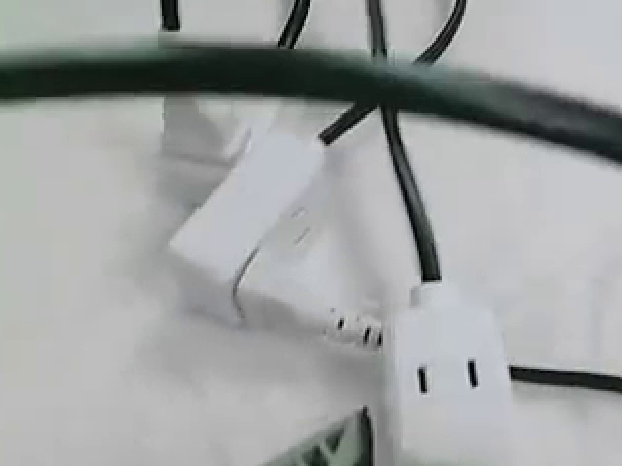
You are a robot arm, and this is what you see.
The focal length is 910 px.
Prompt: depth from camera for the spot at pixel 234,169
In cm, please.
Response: 25.9 centimetres.

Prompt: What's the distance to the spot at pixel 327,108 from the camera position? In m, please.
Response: 0.299 metres.

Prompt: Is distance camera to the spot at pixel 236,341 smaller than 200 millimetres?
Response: Nope.

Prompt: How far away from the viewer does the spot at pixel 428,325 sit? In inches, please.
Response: 8.7 inches.

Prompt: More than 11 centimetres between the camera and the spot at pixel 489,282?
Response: Yep.

